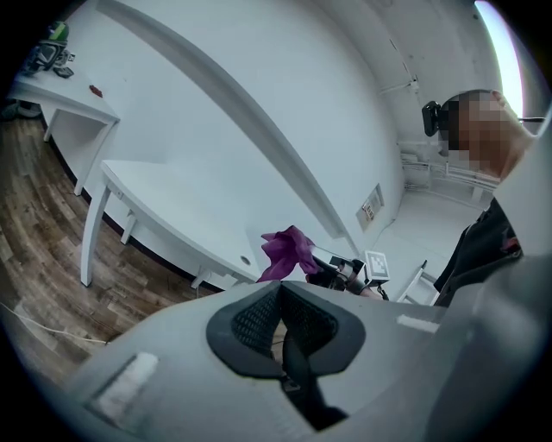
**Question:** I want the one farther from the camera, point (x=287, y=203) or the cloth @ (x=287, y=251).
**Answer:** Farther: point (x=287, y=203)

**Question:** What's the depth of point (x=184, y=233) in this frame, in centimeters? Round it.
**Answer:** Looks like 39 centimeters.

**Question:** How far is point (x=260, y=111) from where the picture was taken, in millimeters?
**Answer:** Roughly 740 millimeters.

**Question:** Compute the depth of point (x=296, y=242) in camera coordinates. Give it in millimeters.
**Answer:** The depth is 233 millimeters.

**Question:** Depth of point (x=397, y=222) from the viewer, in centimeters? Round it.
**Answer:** 170 centimeters, roughly.

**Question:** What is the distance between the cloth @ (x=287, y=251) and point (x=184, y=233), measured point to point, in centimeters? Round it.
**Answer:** That's roughly 37 centimeters.

